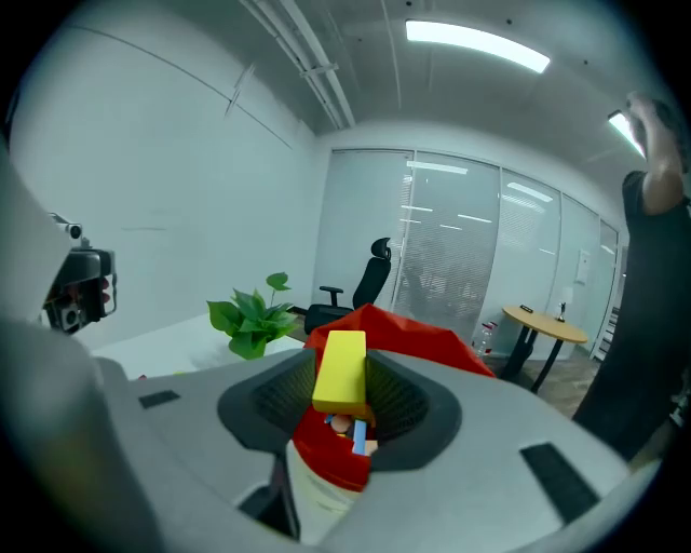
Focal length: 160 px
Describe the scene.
A gripper holds a yellow block above a red fabric-like item with small colourful pieces inside, on a white table. A green leafy plant stands on the table, with a black office chair and glass partitions behind it. On the right, a person in dark clothes stands near a small round wooden table.
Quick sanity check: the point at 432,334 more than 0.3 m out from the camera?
Nope.
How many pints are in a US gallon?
8 pints
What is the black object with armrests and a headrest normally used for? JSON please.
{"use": "sitting, usually at a desk"}
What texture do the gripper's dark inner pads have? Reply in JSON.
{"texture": "fine grid of small bumps or dots"}
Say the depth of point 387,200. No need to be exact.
1.8 m.
